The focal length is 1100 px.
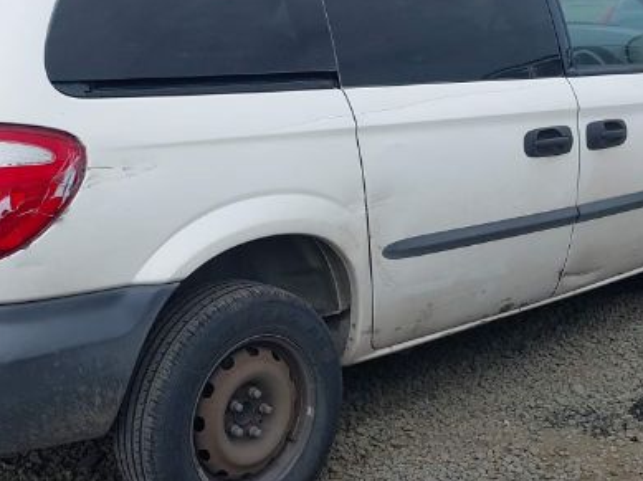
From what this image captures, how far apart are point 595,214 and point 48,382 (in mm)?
2224

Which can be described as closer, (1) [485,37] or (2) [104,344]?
(2) [104,344]

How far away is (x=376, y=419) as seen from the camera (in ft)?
12.7

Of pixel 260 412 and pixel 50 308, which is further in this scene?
pixel 260 412

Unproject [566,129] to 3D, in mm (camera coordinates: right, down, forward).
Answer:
(828, -379, 3830)

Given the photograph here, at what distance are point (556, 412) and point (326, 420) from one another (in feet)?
3.58

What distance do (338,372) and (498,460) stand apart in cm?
70

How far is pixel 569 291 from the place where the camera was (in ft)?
13.6

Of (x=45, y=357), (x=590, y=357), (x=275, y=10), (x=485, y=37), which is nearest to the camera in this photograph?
(x=45, y=357)

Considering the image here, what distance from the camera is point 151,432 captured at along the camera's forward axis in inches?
108

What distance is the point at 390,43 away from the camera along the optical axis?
132 inches

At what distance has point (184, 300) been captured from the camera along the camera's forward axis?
2.88 meters

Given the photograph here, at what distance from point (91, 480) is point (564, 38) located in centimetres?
222

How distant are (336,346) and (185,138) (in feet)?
2.93

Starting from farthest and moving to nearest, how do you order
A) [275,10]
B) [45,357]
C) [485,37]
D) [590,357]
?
[590,357], [485,37], [275,10], [45,357]

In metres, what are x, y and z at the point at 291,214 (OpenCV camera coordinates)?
(-0.08, -0.07, 2.99)

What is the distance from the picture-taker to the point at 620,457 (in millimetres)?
3613

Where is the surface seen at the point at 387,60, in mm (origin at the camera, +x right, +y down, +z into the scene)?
(196, -543, 3326)

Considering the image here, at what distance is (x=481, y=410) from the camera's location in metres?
3.95

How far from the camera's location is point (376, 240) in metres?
3.26

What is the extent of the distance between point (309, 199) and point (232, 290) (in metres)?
0.34

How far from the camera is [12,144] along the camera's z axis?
2468mm
